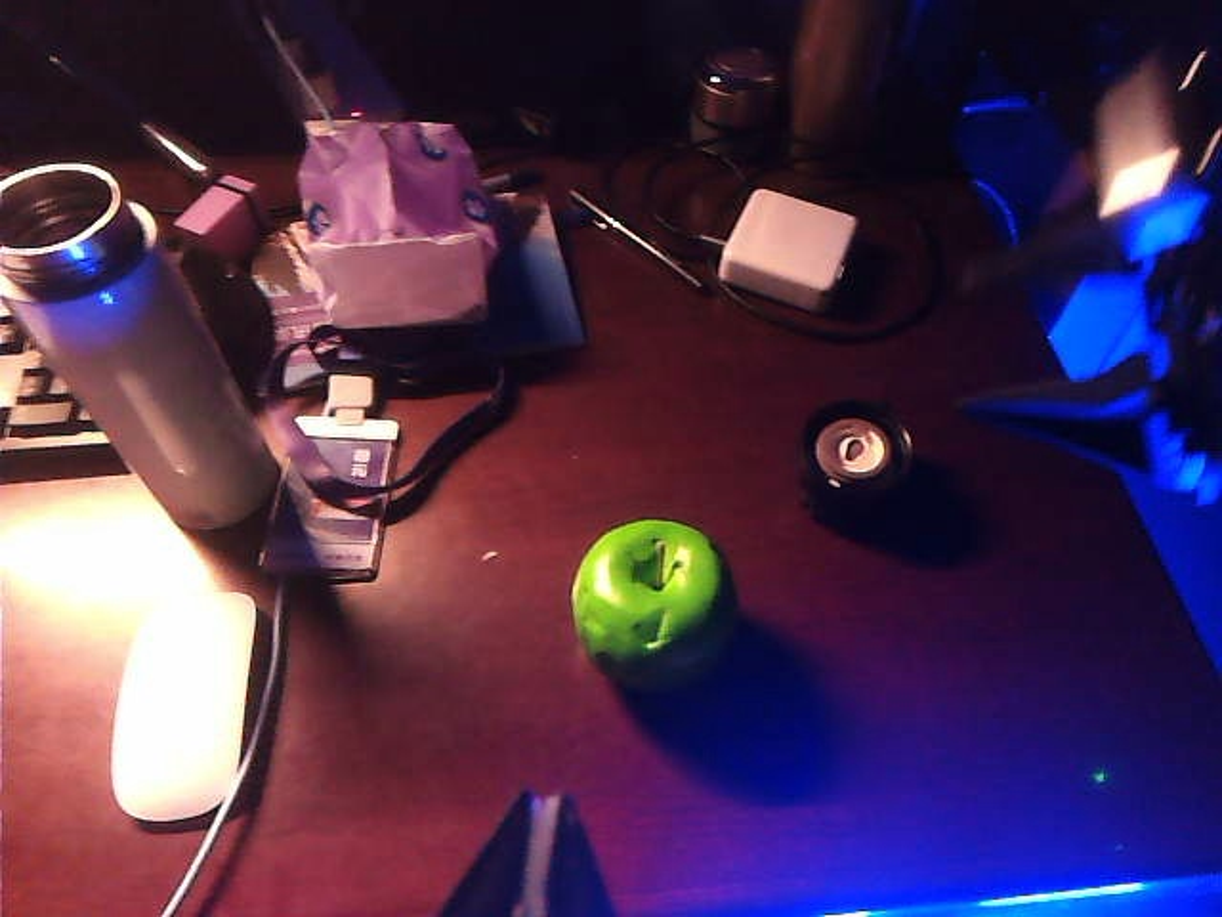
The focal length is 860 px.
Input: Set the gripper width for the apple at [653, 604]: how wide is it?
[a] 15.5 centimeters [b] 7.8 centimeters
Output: b
